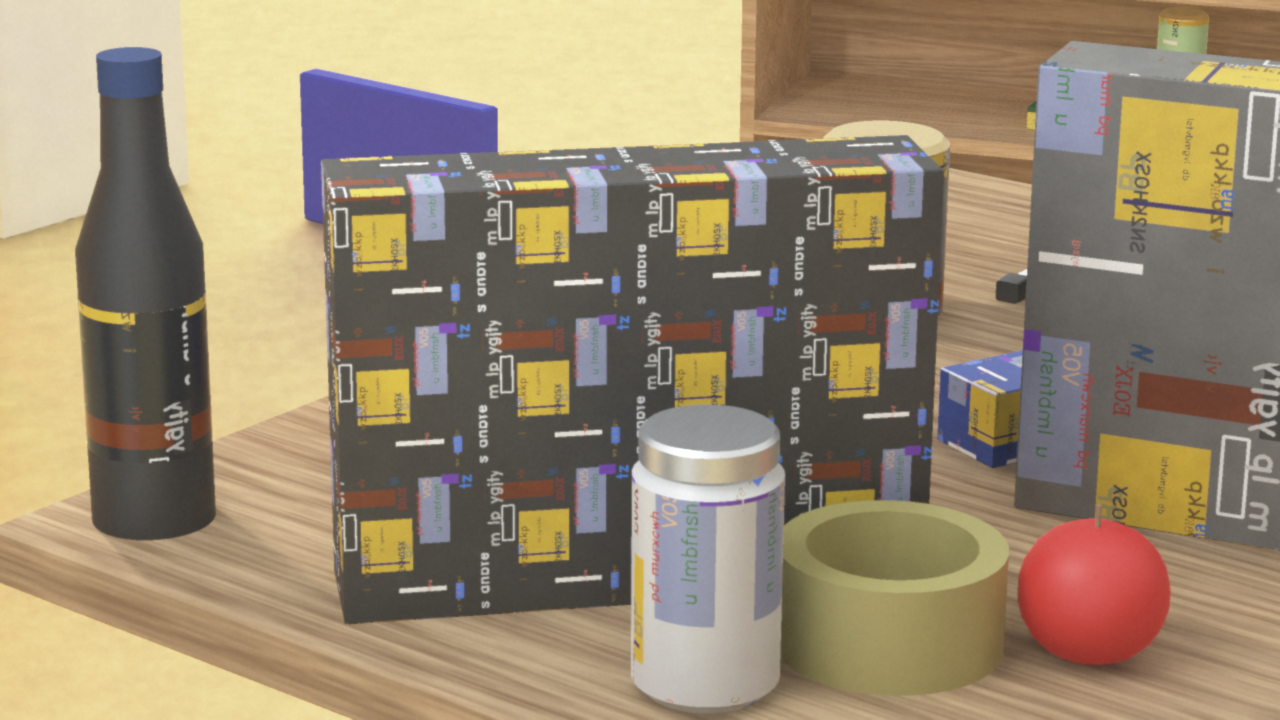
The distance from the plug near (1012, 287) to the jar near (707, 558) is 0.6 m.
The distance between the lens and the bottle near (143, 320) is 1.3 m.
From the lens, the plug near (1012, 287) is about 1.7 m away.
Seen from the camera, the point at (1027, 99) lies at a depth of 3.3 m.
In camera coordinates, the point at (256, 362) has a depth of 4.1 m.
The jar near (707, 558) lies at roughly 1.2 m from the camera.
